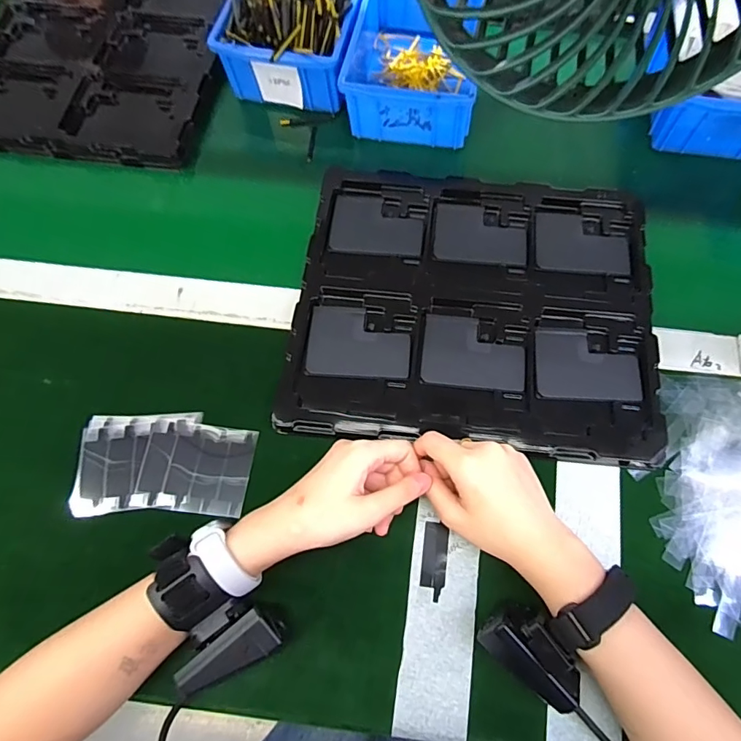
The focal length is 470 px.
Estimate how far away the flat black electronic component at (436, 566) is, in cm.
36.4
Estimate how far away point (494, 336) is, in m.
0.418
